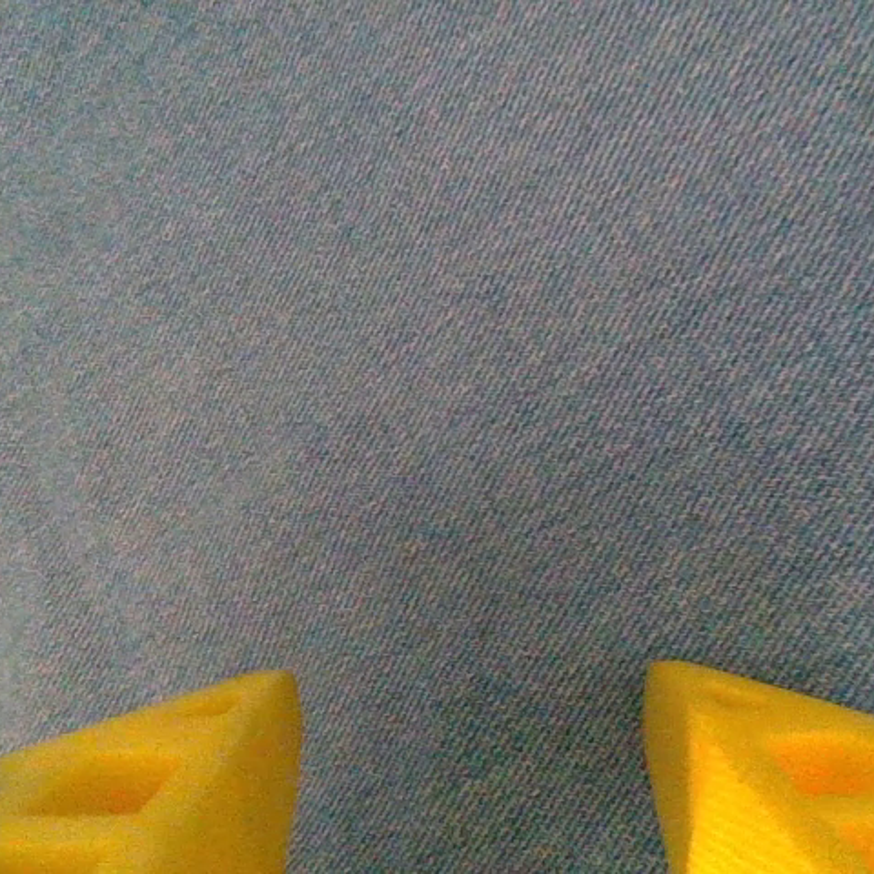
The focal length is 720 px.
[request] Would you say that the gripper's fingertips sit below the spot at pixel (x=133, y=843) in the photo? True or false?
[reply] False.
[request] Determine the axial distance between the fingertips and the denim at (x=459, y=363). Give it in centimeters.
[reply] Something like 3.1 centimeters.
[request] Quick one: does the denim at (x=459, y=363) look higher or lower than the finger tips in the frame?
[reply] In the frame, the denim at (x=459, y=363) appears higher than the finger tips.
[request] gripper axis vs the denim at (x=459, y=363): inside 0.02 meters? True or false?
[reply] False
